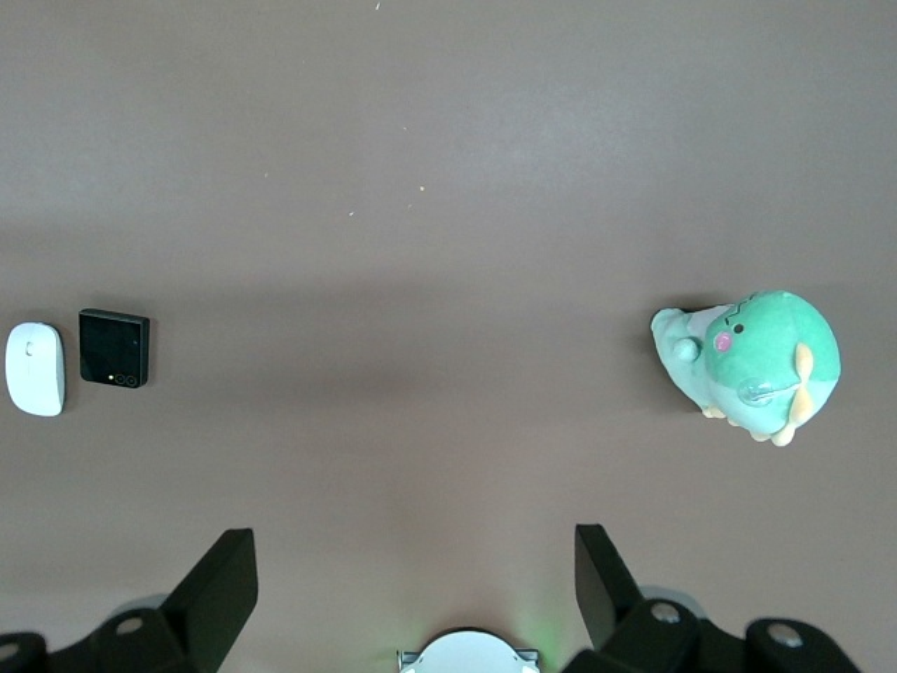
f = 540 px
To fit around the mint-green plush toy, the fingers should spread 0.16 m.
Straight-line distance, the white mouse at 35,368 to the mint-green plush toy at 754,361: 0.74 m.
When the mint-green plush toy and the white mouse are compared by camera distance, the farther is the white mouse.
